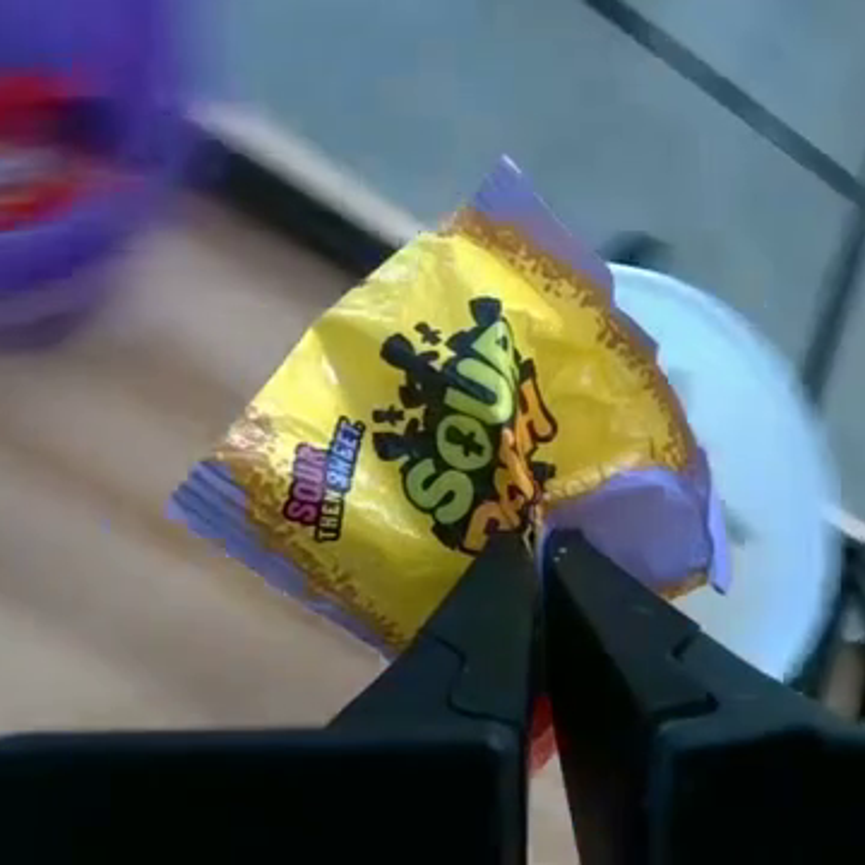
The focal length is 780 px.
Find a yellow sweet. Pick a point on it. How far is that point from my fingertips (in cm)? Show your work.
Where the fingertips would meet: at (547, 566), depth ≈ 10.9 cm
Yellow sweet: at (428, 457), depth ≈ 11.1 cm
Forward = object depth - fingertip depth = 11.1 - 10.9 = 0.2 cm
Right of the fingertips ≈ -1.7 cm
Down from the fingertips ≈ -1.5 cm
Total distance = sqrt(forward^2 + right^2 + down^2) = sqrt(0.2^2 + (-1.7)^2 + (-1.5)^2) = 2.3 cm
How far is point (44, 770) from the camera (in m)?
0.03
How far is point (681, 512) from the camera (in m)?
0.12
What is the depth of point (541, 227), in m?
0.13
